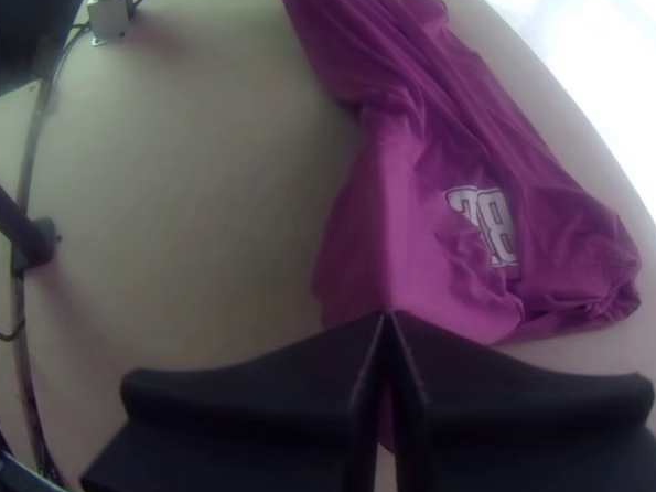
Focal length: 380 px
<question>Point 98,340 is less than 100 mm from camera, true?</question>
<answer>no</answer>
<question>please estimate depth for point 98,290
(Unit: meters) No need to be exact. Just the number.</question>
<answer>0.27</answer>
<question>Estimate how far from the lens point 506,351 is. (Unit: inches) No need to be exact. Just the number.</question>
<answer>12</answer>
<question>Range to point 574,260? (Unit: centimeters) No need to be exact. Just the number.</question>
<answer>32</answer>
